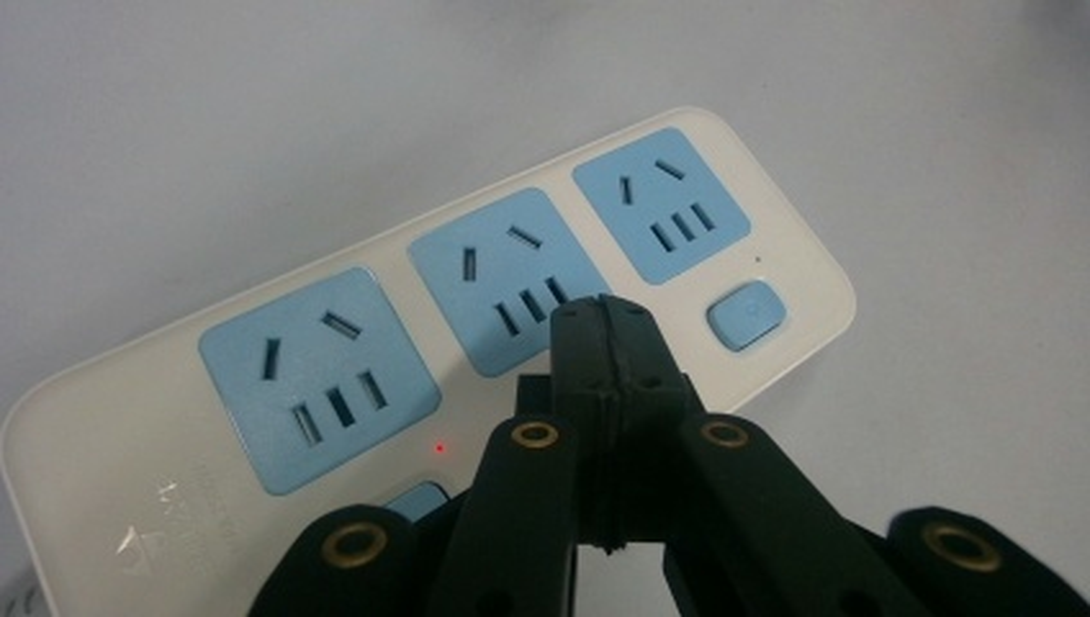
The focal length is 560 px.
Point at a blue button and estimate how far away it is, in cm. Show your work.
Location: (746, 314)
Endpoints: (730, 291), (761, 338)
Apparent size = sqrt((761 - 730)^2 + (338 - 291)^2) = 56 px
Real size ≈ 1.3 cm
Depth = focal length * real size / apparent size = 560 * 1.3 / 56 = 13.0 cm
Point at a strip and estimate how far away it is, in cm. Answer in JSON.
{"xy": [386, 374], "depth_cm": 10.7}
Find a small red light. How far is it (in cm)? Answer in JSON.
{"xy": [440, 448], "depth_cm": 10.4}
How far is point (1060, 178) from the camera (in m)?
0.207
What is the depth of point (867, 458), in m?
0.153
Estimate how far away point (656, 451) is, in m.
0.078
